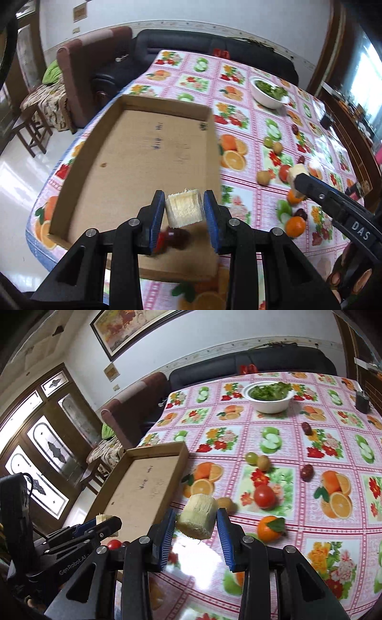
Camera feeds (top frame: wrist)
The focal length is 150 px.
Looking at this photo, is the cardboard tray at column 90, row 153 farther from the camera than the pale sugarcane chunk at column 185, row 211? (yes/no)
Yes.
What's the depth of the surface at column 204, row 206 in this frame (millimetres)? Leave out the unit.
111
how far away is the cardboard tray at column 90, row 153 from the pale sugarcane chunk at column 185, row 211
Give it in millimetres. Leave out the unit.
196
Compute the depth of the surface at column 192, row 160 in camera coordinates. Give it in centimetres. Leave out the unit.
24.4
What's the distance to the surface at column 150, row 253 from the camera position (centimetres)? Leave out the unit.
6.6
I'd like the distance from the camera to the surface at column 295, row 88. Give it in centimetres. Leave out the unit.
48.4
